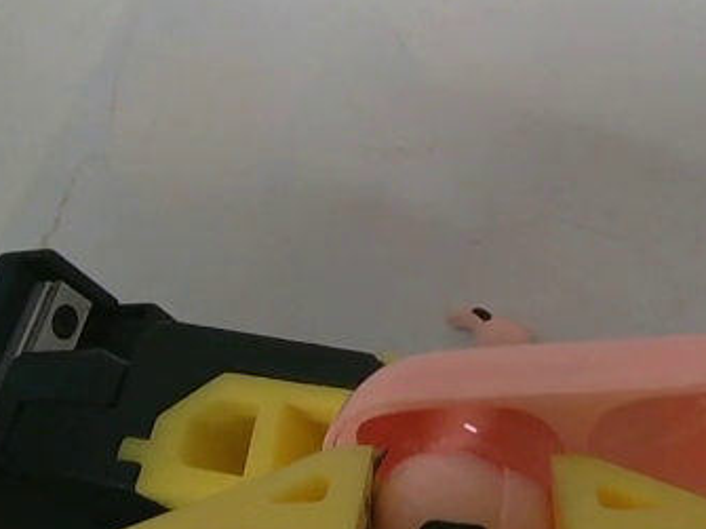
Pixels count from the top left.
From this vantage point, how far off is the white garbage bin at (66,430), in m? No white garbage bin visible.
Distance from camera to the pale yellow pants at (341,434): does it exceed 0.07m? Not in the image.
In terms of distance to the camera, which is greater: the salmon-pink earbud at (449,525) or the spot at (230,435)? The spot at (230,435).
